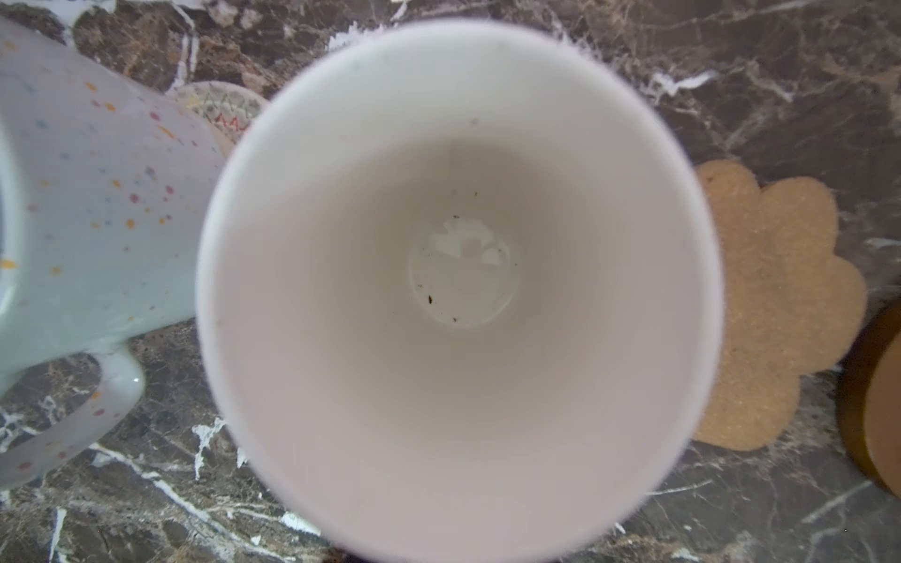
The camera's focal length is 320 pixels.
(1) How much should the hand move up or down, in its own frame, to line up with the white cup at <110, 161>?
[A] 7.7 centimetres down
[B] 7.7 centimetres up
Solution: [B]
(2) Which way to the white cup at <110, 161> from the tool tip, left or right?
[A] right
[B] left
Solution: [B]
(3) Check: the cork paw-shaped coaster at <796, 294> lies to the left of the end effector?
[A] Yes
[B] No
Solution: [B]
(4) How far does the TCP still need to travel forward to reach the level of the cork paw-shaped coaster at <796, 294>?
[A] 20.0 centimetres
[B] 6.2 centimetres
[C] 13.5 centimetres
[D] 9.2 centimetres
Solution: [B]
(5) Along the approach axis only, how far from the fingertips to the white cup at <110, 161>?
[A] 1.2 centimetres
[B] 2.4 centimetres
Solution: [B]
